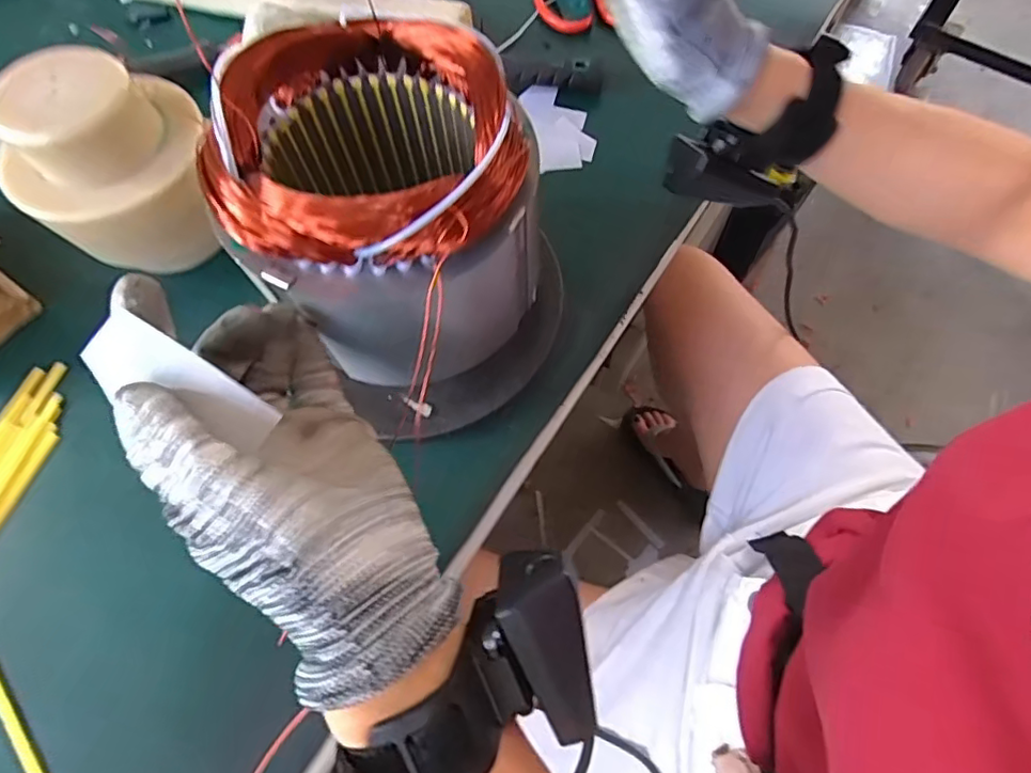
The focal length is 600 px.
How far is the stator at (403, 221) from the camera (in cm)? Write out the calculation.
Opposite edges: (384, 18), (387, 440)
True size ~ 23.2 cm
Size in the image = sqrt((387 - 384)**2 + (440 - 18)**2) = 422 px
Distance = focal length * true size / size in the image = 600 * 23.2 / 422 = 33.0 cm
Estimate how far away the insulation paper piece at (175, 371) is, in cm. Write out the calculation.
Opposite edges: (93, 336), (256, 450)
True size ~ 7.3 cm
Size in the image = sqrt((256 - 93)**2 + (450 - 336)**2) = 199 px
Distance = focal length * true size / size in the image = 600 * 7.3 / 199 = 22.0 cm
